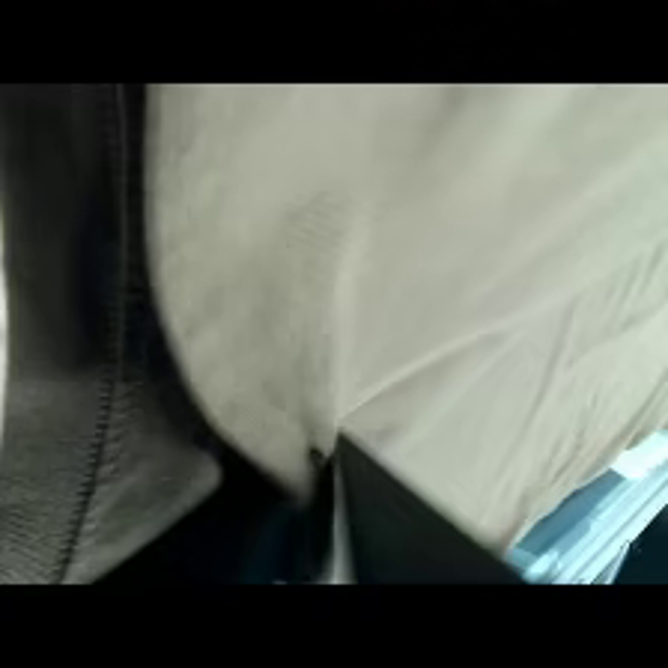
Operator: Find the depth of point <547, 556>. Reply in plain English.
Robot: Point <547, 556> has a depth from the camera of 596 mm.
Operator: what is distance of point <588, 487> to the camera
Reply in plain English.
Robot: The camera is separated from point <588, 487> by 601 mm.
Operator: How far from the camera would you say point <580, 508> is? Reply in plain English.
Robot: The camera sees point <580, 508> at a depth of 603 mm.
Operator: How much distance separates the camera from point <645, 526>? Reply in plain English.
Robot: The estimated depth of point <645, 526> from the camera is 741 mm.
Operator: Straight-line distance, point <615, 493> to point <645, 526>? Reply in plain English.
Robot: Measured point to point, point <615, 493> and point <645, 526> are 129 mm apart.
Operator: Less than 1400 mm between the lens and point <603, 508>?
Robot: yes
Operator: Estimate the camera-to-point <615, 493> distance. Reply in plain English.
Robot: The distance between the lens and point <615, 493> is 648 mm.
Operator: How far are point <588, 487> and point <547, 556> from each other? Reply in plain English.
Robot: The segment joining point <588, 487> and point <547, 556> has a length of 67 mm.
